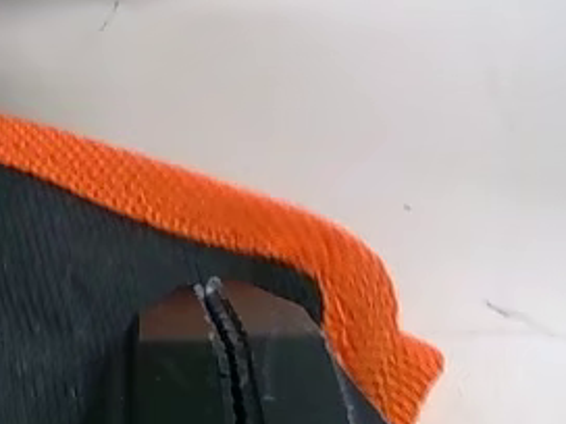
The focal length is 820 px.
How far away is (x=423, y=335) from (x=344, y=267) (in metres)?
0.02

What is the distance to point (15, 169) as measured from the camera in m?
0.11

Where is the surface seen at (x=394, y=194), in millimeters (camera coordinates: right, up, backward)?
(17, 3, -136)

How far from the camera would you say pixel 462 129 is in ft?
0.48

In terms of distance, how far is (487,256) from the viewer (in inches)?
5.17

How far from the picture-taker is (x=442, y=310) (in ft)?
0.41

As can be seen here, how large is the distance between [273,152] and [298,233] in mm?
30

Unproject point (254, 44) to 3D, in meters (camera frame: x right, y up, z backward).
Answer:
(-0.006, 0.030, -0.151)

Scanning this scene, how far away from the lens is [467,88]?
154mm

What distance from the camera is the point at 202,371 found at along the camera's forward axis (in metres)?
0.07

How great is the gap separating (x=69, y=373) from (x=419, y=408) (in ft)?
0.14

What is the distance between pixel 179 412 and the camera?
0.219ft

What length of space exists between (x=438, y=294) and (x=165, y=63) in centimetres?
6.1

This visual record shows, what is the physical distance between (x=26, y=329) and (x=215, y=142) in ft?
0.17

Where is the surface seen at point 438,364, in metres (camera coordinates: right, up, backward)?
(0.019, -0.020, -0.109)

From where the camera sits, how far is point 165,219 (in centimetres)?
10.7

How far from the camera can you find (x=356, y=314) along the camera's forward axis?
0.346 ft
